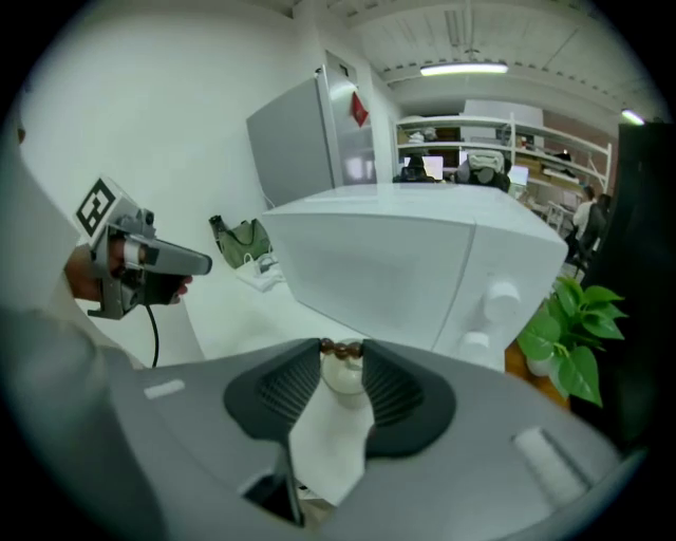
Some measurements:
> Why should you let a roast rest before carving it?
Resting helps the meat hold on to more of its juices when it is cut.
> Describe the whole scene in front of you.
A white box-shaped appliance with round knobs sits on a white surface in front of me, with a leafy green plant to its right. On the left, a hand holds a grey device carrying a black-and-white square marker. Behind are a tall grey cabinet-like unit, a green bag, white shelves and an office area with a seated person.
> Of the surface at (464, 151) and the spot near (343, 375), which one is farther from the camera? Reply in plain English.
The surface at (464, 151), it's more distant.
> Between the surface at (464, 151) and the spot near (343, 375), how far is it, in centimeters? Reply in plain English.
I'd say 293.3 centimetres.
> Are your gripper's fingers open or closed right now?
My gripper is partly open, with a gap between its two black fingers.
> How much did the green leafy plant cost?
Can't tell from the photo.
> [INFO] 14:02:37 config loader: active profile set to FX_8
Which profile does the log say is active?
FX_8
